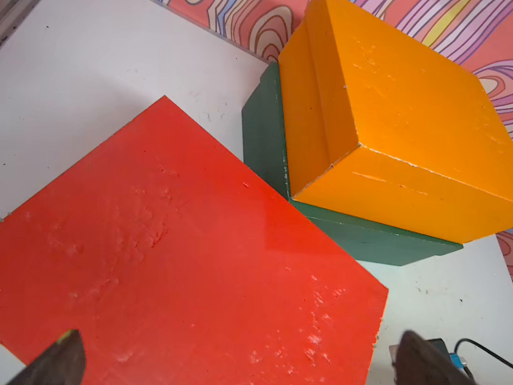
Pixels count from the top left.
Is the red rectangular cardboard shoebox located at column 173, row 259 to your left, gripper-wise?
Yes
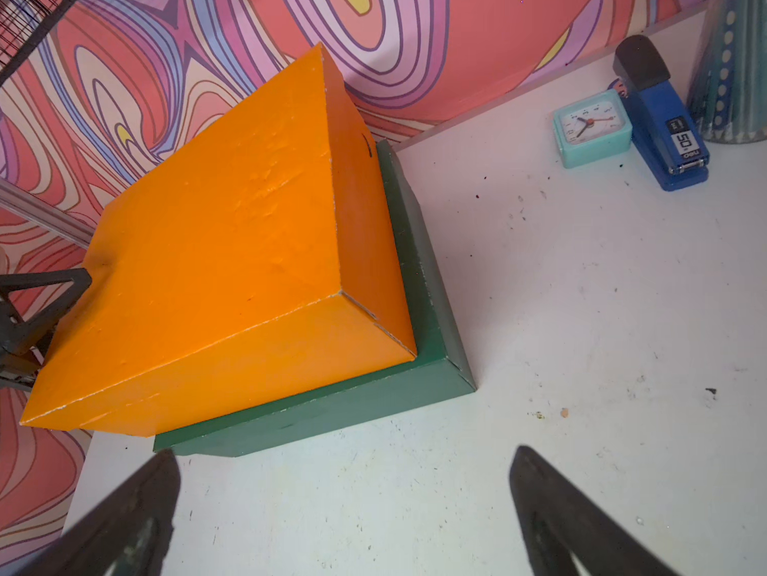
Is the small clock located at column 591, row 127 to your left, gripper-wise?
No
